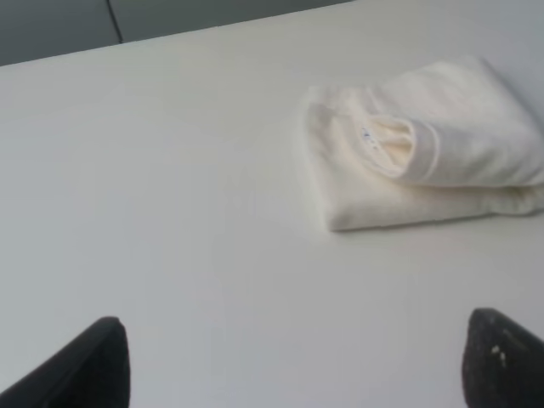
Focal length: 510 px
need distance the spot at (71, 18) to the spot at (212, 360)
Measure in centimeters. 50.1
How far into the scene is the spot at (362, 195), counting from the camera, in centimeters? 45.1
I need to know which of the spot at (376, 391) and the spot at (394, 208) is farther from the camera. spot at (394, 208)
Camera distance of the spot at (402, 138), in centimeters? 44.4
Work out whether the spot at (71, 18) or the spot at (212, 360) is the more distant one. spot at (71, 18)
Please estimate how far the spot at (243, 309) lies from the spot at (362, 195). Measure in centimeters. 14.2
Please tell me the depth of the spot at (243, 309) as seen from the camera. Measure in centimeters. 41.8
Find the distance between the spot at (402, 138) and the spot at (376, 391). Measure in centimeters. 20.7
